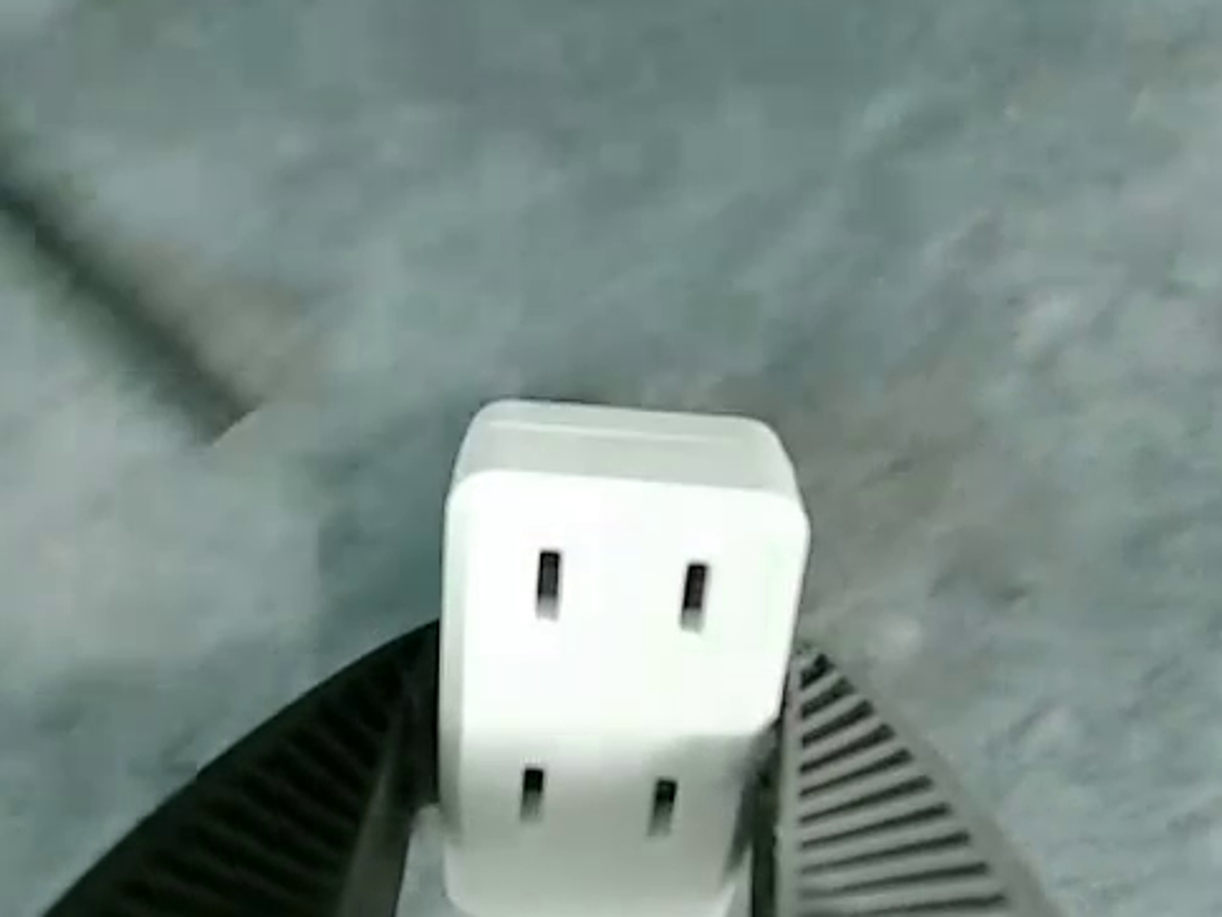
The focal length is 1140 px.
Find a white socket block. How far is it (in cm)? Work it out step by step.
Position in the image: (624, 562)
Opposite edges: (441, 666), (781, 693)
Apparent size = sqrt((781 - 441)**2 + (693 - 666)**2) = 341 px
Physical size ~ 3.1 cm
Distance = focal length * physical size / apparent size = 1140 * 3.1 / 341 = 10.4 cm
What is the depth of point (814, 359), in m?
0.113
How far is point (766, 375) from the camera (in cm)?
11.3
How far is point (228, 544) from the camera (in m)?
0.115
